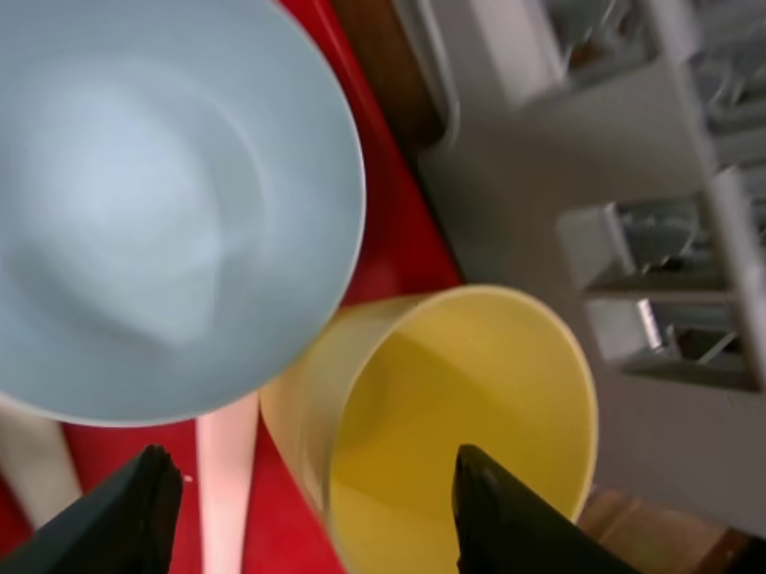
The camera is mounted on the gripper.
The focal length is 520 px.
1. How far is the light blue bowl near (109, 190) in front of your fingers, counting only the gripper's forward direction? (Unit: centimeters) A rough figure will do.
9 centimeters more.
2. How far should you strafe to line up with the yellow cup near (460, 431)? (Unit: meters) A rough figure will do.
Close to 0.04 meters right.
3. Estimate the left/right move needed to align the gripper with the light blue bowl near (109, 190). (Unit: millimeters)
Should be 63 millimeters left.
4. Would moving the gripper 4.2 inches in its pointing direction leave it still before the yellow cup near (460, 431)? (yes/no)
no
